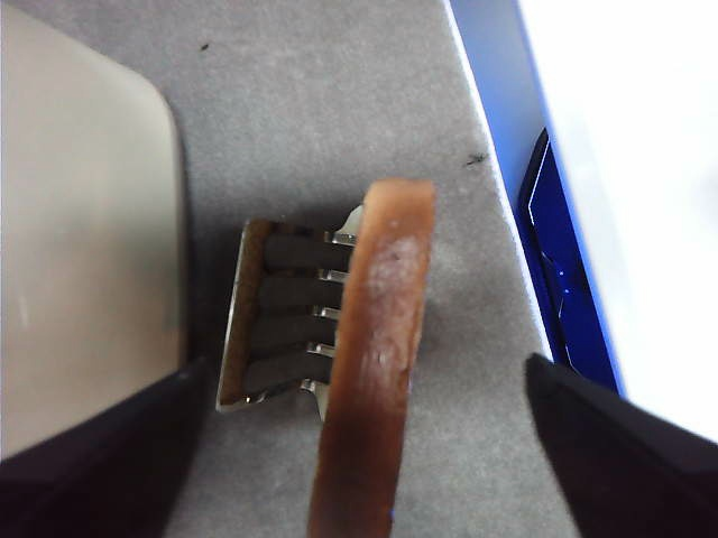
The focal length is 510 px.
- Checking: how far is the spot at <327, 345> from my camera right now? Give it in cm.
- 26.2 centimeters
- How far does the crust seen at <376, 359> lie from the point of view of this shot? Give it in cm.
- 10.5 centimeters
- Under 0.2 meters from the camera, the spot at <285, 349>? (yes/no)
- no
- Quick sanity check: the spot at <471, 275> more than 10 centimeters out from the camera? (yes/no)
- yes
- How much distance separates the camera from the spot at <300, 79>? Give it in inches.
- 10.4 inches
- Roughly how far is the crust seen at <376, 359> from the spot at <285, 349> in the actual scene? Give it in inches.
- 6.1 inches
